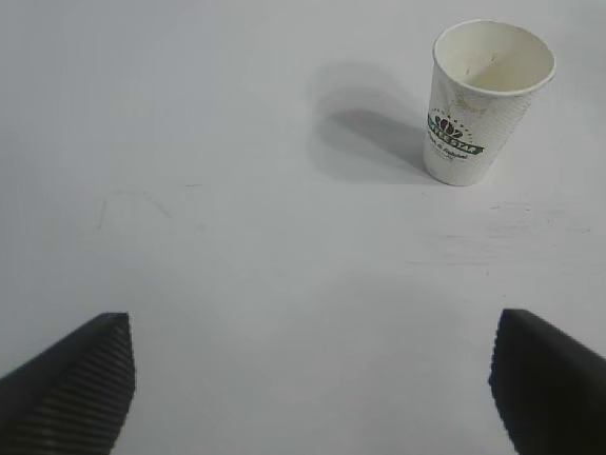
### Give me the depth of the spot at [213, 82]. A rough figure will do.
53 centimeters

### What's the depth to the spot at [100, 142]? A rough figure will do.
49 centimeters

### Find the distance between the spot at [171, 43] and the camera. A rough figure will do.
56 centimeters

